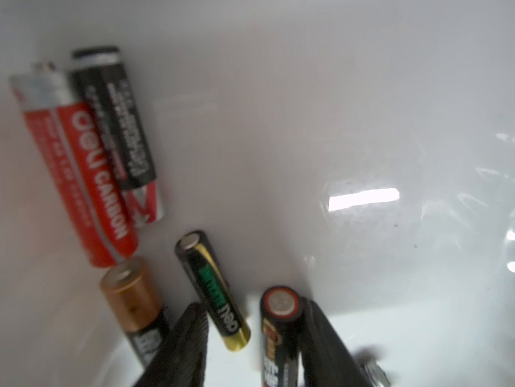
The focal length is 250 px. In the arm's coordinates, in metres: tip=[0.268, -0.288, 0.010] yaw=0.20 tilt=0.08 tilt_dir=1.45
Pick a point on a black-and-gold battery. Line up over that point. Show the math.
Black-and-gold battery: at (126, 283)
Where the gripper would land: (254, 315)
Gap right in the image ≈ -0.039 m
Gap up in the image ≈ 0.025 m
Image right, in the arm's axes = (cos(yaw), sin(yaw)) = (cos(0.20), sin(0.20)) = (0.980, 0.199)
Image up, in the arm's axes = (-sin(yaw), cos(yaw)) = (-0.199, 0.980)
Move = gap right × image right + gap up × image up = -0.039 × (0.980, 0.199) + 0.025 × (-0.199, 0.980) = (-0.043, 0.017) m
Target = tip + move = (0.268, -0.288) + (-0.043, 0.017) = (0.225, -0.271) m
Length of the move = √((-0.043)² + 0.017²) = 0.046 m
Already lined up (within 0.02 m)? 0.046 ≥ 0.02, so no
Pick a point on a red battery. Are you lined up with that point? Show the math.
Red battery: at (56, 109)
Where the gripper would land: (254, 315)
Gap right in the image ≈ -0.045 m
Gap up in the image ≈ 0.074 m
Image right, in the arm's axes = (cos(yaw), sin(yaw)) = (cos(0.20), sin(0.20)) = (0.980, 0.199)
Image up, in the arm's axes = (-sin(yaw), cos(yaw)) = (-0.199, 0.980)
Move = gap right × image right + gap up × image up = -0.045 × (0.980, 0.199) + 0.074 × (-0.199, 0.980) = (-0.059, 0.064) m
Target = tip + move = (0.268, -0.288) + (-0.059, 0.064) = (0.209, -0.224) m
Length of the move = √((-0.059)² + 0.064²) = 0.087 m
Lined up (within 0.02 m)? 0.087 ≥ 0.02, so no
